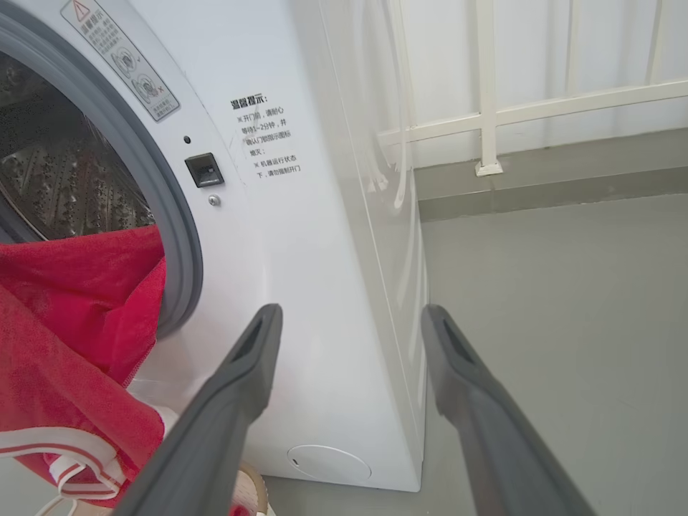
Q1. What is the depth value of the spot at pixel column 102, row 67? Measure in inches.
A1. 8.3

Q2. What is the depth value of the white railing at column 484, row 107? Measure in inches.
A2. 33.9

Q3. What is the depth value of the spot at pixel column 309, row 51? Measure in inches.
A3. 7.0

